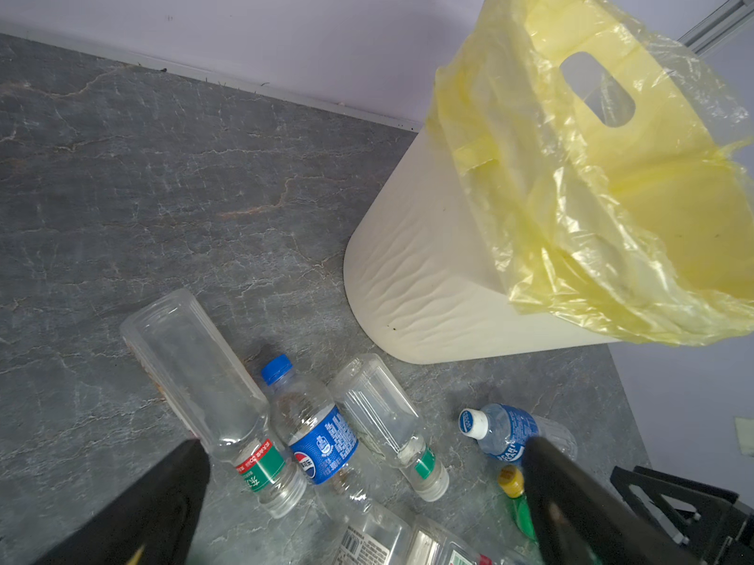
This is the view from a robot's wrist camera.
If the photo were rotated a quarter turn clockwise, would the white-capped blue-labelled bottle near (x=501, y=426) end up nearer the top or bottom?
bottom
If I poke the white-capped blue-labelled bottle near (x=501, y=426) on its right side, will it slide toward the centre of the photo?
yes
